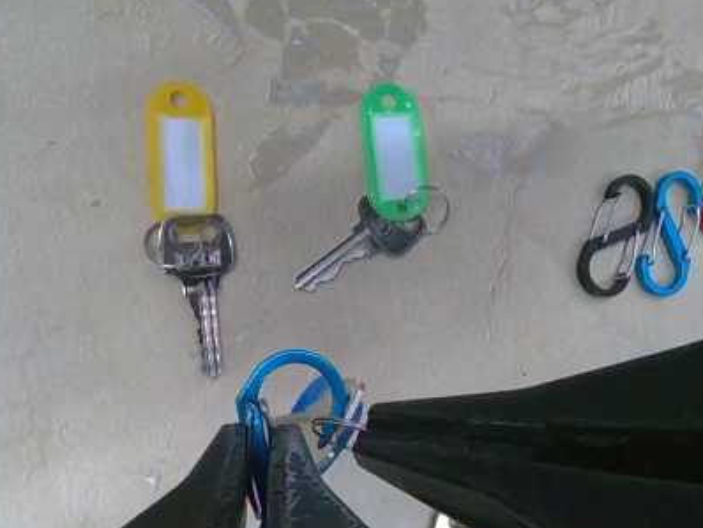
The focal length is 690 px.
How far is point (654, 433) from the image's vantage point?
92 millimetres

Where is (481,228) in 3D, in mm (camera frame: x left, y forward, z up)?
(-48, 263, 13)

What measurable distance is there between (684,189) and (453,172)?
107 millimetres

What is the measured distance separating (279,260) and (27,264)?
8.1 cm

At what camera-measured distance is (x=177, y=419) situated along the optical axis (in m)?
0.217

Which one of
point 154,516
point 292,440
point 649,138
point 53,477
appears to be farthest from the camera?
point 649,138

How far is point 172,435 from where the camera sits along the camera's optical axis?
216mm

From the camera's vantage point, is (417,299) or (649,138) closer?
(417,299)

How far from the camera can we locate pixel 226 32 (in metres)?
0.236

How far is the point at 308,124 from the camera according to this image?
24.3 centimetres

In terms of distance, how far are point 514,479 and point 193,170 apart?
6.14 inches

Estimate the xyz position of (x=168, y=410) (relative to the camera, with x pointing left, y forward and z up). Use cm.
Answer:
(5.9, 21.6, -4.7)

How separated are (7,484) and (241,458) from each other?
0.124 meters

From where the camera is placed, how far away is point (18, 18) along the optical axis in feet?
0.697

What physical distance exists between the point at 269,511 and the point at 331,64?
7.40 inches

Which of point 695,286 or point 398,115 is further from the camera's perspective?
point 695,286

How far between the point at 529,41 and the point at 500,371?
0.128 meters

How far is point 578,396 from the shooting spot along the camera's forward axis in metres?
0.105

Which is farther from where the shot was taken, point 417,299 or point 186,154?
point 417,299

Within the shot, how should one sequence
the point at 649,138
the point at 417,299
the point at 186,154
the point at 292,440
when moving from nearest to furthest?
the point at 292,440
the point at 186,154
the point at 417,299
the point at 649,138

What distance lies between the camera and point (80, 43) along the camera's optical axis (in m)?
0.218

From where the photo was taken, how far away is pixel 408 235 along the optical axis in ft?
0.821

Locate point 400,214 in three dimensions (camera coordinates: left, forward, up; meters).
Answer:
(-0.017, 0.248, 0.017)
